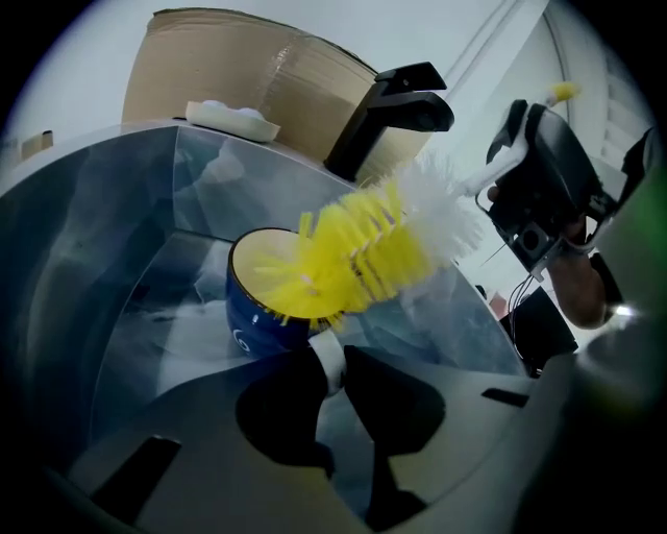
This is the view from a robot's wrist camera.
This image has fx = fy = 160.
Query: Tell me how far into the scene point 334,149 sits, measured from the camera.
[A] 12.4 cm
[B] 30.2 cm
[C] 19.4 cm
[D] 8.0 cm
Result: [C] 19.4 cm
Query: What's the range from the camera to point 207,165?
[A] 12.2 cm
[B] 17.5 cm
Result: [A] 12.2 cm
Query: Estimate, in the real 3D scene, the distance from point 339,124 to point 207,165.
[A] 5.5 cm
[B] 23.5 cm
[C] 11.3 cm
[D] 48.7 cm
Result: [B] 23.5 cm
Query: When you look at this photo, can you tell me which of the two, point 334,367 or point 261,141, is positioned farther away from the camera that took it?
[A] point 334,367
[B] point 261,141
Result: [B] point 261,141
Query: Which is nearest the camera out of point 450,278 and point 188,257?
[A] point 450,278
[B] point 188,257
Result: [B] point 188,257
Query: Where along the depth axis is point 339,124, counting from the camera?
[A] 52.9 cm
[B] 22.8 cm
[C] 34.8 cm
Result: [B] 22.8 cm
